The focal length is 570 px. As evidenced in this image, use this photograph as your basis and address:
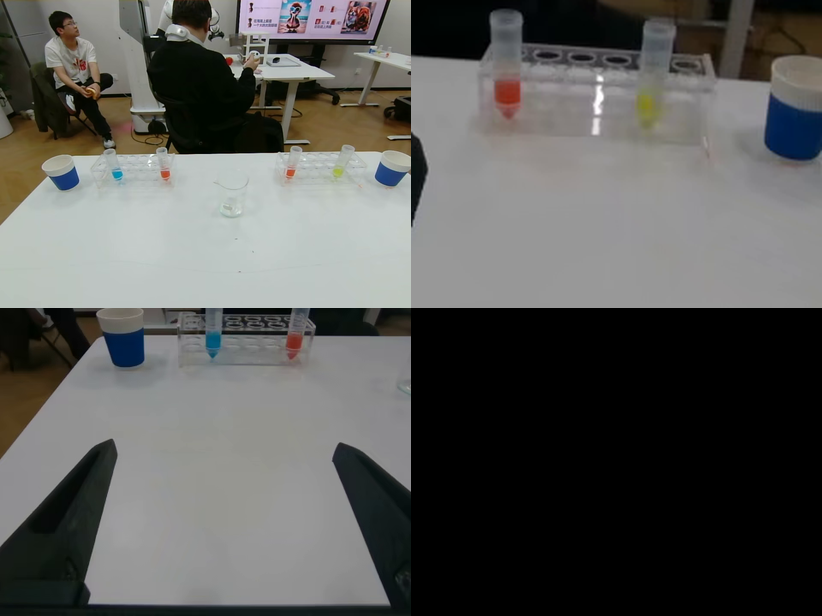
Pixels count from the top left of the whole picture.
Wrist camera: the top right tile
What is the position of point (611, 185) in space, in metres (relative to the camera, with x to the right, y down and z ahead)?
(-0.005, 0.031, 0.531)

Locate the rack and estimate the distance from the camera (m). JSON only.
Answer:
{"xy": [602, 94], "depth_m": 0.598}

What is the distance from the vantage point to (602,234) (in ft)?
1.554

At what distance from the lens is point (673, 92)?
23.29 inches

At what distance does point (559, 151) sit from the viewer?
577 millimetres

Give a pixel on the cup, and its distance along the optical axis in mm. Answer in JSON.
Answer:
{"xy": [808, 106], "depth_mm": 533}

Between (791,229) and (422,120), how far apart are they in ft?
1.295

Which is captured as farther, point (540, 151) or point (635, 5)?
point (635, 5)

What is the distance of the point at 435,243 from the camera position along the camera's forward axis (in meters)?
0.451

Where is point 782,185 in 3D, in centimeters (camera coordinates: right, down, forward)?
(16.1, 3.1, 54.9)

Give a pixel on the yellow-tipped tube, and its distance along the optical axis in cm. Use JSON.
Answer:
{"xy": [654, 71], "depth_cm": 55.8}

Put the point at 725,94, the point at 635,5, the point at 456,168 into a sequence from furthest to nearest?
the point at 635,5
the point at 725,94
the point at 456,168

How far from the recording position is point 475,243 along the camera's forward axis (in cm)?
45.4

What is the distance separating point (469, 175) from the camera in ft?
1.743

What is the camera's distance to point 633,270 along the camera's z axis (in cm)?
44.1

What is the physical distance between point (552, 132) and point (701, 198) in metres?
0.178

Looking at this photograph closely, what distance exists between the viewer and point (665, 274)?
0.442 metres

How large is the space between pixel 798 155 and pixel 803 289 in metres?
0.175

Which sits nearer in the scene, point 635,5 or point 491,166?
point 491,166

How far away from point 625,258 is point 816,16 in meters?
2.987
